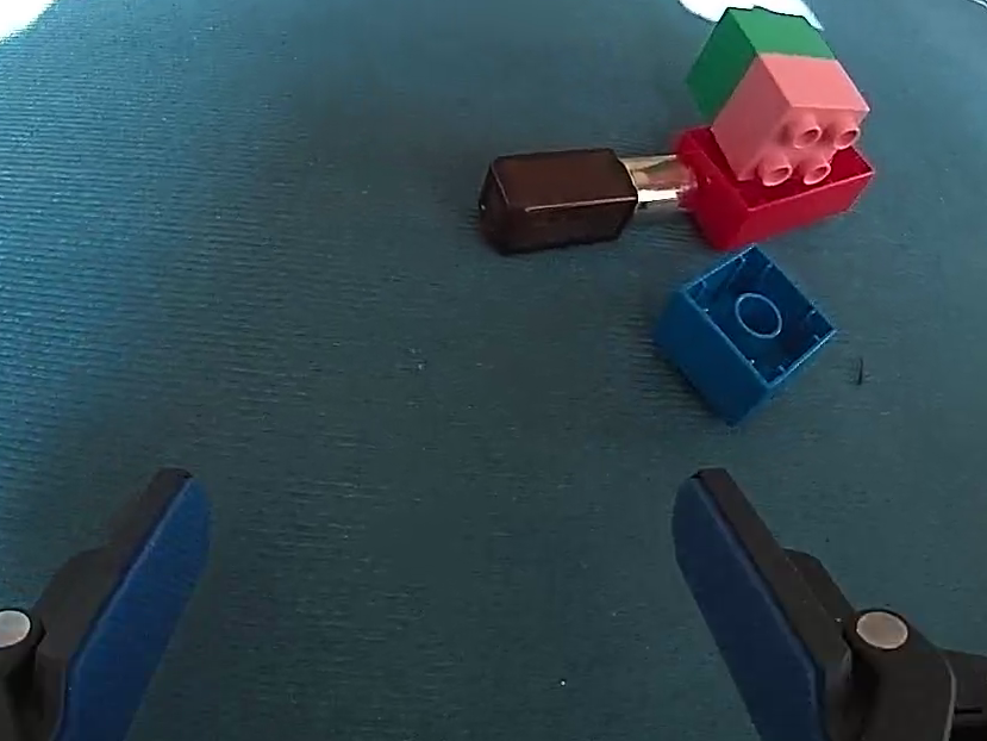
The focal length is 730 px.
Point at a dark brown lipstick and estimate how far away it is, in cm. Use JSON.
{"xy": [555, 201], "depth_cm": 17.2}
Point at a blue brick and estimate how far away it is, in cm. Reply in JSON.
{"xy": [743, 330], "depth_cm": 15.7}
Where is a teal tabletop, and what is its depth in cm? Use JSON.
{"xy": [211, 265], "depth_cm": 16.8}
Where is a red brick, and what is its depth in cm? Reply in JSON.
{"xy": [775, 199], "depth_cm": 18.3}
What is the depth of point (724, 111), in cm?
18.4
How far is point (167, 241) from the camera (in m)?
0.171
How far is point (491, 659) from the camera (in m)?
0.122
